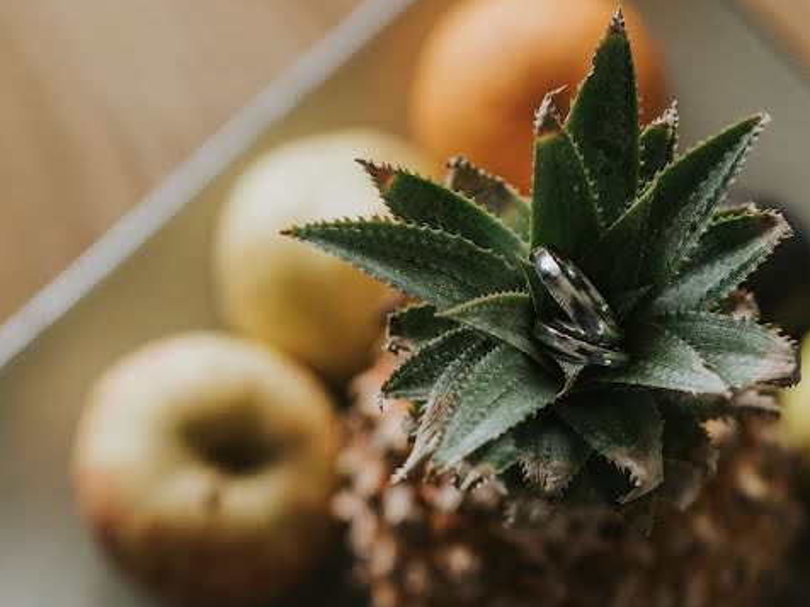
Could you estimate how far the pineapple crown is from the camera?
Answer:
20.9 in
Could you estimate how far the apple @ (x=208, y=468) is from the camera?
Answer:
26.3 in
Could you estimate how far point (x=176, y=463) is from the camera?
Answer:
26.1 in
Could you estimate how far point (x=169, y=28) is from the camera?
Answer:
29.3 in
